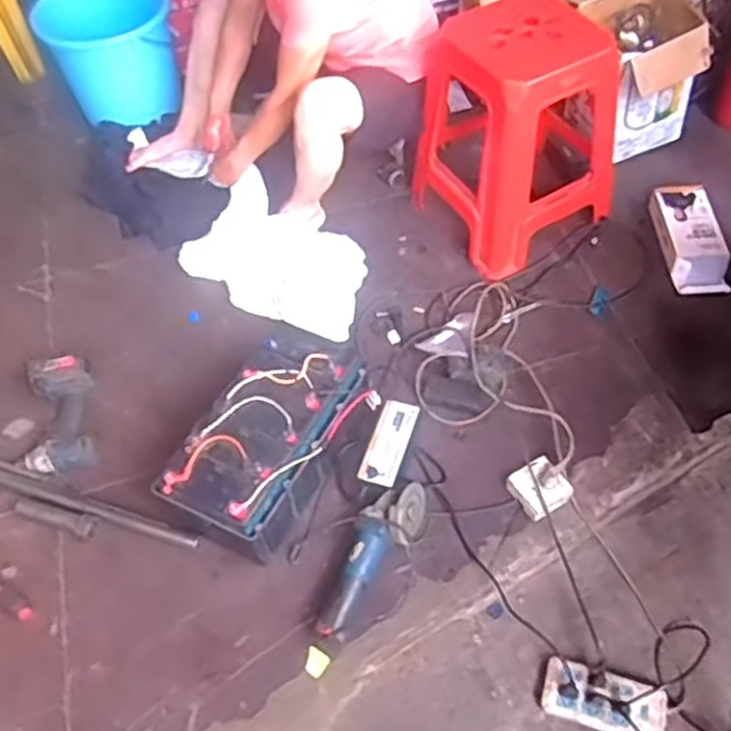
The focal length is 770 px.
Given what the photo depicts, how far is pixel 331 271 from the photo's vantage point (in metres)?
1.76

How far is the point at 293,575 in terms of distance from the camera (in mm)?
1333

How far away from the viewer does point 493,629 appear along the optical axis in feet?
4.34

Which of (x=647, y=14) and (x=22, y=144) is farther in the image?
(x=22, y=144)

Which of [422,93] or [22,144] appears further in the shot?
[22,144]

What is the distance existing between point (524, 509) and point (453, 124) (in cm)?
110.4

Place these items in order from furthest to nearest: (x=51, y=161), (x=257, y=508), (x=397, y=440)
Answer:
1. (x=51, y=161)
2. (x=397, y=440)
3. (x=257, y=508)

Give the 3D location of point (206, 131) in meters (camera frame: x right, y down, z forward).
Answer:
(-0.378, -0.561, 1.852)

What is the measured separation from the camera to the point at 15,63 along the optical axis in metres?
2.24

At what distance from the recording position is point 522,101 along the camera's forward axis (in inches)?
55.95

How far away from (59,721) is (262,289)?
929 millimetres

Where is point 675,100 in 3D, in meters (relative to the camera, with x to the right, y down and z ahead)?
(0.743, -0.635, 1.802)

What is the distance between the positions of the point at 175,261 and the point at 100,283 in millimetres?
180

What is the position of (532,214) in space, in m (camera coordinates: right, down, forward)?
(0.353, -0.318, 1.603)

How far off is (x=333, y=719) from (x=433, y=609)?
0.24 metres

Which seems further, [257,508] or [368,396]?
[368,396]

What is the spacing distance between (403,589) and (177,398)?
2.017 ft

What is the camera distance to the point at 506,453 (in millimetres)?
1441

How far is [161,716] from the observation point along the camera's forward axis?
4.135ft

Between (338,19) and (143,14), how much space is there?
0.74m

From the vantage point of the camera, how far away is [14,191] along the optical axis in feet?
6.76

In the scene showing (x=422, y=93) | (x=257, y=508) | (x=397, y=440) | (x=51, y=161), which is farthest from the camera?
(x=51, y=161)

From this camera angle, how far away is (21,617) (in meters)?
1.36
